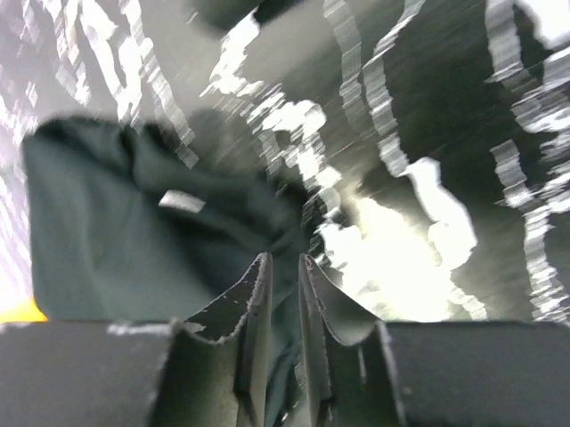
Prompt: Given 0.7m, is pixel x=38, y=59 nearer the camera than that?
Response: Yes

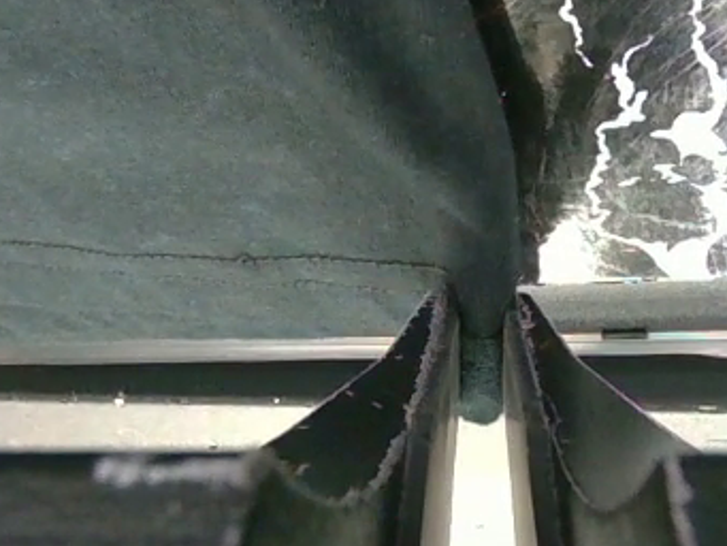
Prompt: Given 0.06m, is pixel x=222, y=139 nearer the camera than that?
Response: No

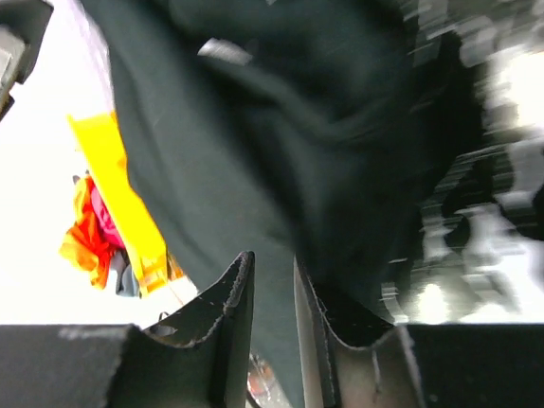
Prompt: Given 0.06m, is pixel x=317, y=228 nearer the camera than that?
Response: No

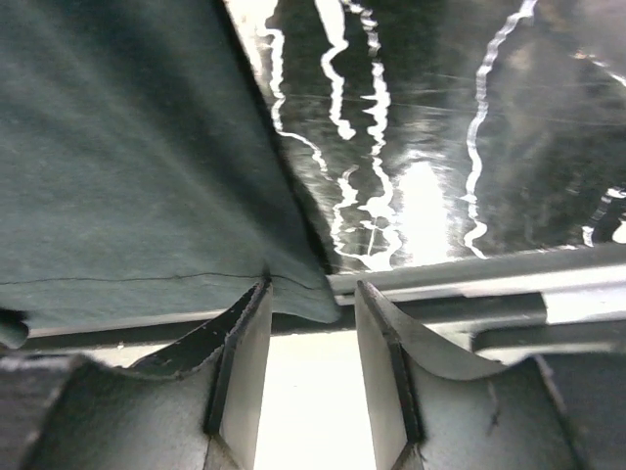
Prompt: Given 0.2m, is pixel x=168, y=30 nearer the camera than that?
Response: Yes

